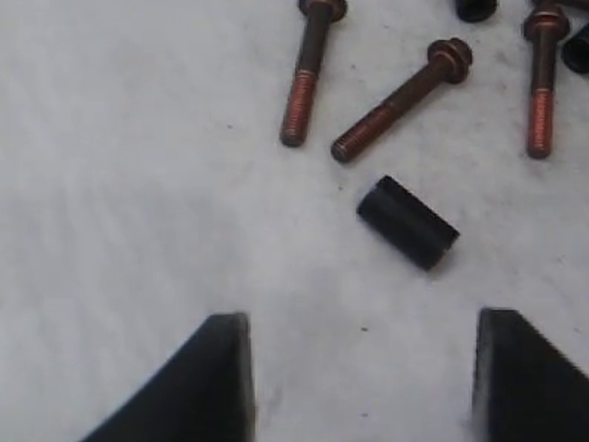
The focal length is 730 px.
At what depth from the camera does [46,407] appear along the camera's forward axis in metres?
0.210

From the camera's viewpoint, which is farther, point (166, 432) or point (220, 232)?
point (220, 232)

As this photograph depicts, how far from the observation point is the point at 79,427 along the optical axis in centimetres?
20.9

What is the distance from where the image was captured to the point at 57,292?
0.224 m

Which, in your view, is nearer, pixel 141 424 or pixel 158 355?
pixel 141 424

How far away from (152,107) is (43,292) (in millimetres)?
74

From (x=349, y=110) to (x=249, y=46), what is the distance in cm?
4.6

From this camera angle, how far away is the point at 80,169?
0.800ft

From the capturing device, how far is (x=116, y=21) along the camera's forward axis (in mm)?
274

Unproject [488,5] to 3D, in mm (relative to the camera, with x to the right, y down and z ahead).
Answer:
(83, -92, 302)

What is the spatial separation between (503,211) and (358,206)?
58 millimetres

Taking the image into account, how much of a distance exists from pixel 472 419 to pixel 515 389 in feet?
0.465

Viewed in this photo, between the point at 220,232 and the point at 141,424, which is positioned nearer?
the point at 141,424

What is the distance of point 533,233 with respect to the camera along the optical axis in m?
0.265

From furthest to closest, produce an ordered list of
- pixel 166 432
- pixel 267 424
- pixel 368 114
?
1. pixel 368 114
2. pixel 267 424
3. pixel 166 432

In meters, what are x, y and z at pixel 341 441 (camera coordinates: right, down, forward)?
(0.014, 0.064, 0.219)

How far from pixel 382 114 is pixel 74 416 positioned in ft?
0.461

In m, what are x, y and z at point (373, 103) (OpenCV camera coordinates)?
(0.030, -0.046, 0.279)

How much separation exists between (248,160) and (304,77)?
0.039 metres

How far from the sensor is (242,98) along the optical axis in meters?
0.269

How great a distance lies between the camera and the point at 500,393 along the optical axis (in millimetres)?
102

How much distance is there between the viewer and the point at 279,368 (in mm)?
225

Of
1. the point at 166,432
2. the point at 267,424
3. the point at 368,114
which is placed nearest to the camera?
the point at 166,432
